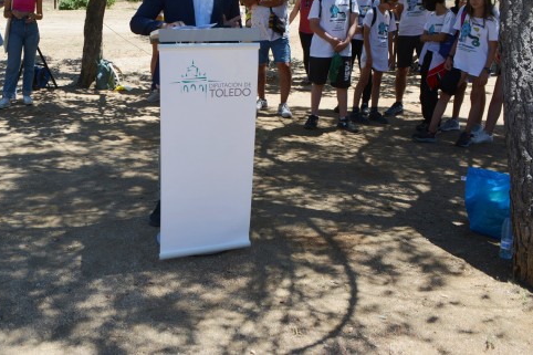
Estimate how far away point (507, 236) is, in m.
4.18
